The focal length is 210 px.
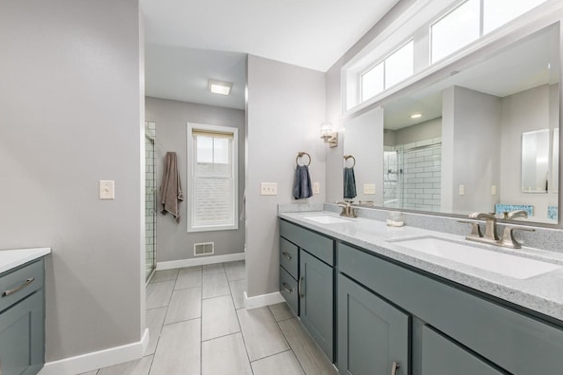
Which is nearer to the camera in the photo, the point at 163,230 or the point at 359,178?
the point at 359,178

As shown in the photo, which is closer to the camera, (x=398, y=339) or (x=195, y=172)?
(x=398, y=339)

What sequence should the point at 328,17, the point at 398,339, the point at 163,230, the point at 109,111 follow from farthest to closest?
1. the point at 163,230
2. the point at 328,17
3. the point at 109,111
4. the point at 398,339

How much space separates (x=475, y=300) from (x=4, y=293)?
6.47 ft

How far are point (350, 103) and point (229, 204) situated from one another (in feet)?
7.58

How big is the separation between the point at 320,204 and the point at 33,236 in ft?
7.45

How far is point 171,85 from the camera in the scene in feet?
8.90

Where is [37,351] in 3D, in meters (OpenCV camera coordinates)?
(-1.44, 0.97, 1.21)

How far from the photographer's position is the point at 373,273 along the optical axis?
989mm

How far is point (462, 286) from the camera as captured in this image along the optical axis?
0.67 meters

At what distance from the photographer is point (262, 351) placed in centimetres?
151

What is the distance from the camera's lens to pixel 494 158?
1.12 meters

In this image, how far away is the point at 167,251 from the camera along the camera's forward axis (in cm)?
307

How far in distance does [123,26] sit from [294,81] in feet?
4.89

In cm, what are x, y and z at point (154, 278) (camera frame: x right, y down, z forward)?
(-167, 121, 276)

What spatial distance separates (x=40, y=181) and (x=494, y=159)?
2.60m

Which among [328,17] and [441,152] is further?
[328,17]

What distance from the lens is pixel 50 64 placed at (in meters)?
1.34

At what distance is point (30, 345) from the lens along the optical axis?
1164 mm

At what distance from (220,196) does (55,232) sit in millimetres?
2169

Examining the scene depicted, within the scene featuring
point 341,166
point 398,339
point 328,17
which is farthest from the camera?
point 341,166

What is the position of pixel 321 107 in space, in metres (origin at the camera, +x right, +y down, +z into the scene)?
(0.46, -0.90, 2.47)

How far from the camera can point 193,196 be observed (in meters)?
3.24
